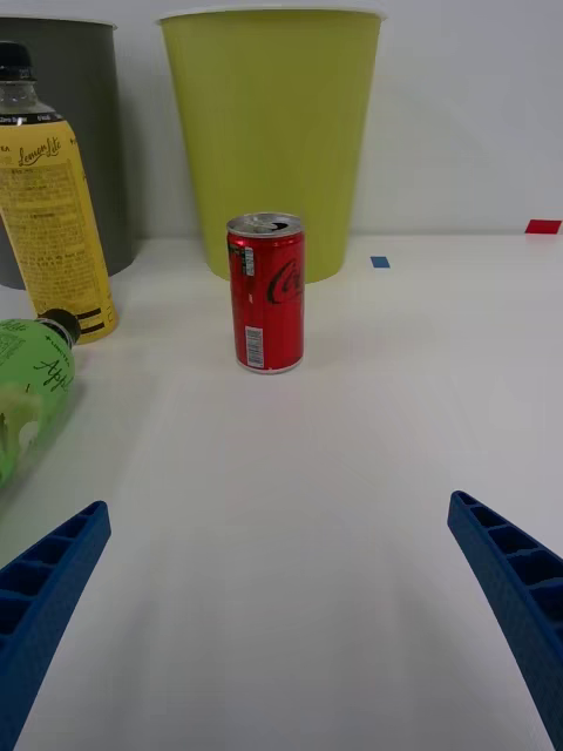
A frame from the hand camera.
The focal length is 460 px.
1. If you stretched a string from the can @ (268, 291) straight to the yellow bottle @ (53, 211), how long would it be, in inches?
6.6 inches
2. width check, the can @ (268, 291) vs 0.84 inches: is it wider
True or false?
True
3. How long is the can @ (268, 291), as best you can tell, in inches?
4.4 inches
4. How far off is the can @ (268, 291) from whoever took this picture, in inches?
11.9 inches
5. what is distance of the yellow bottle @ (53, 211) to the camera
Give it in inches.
12.8 inches
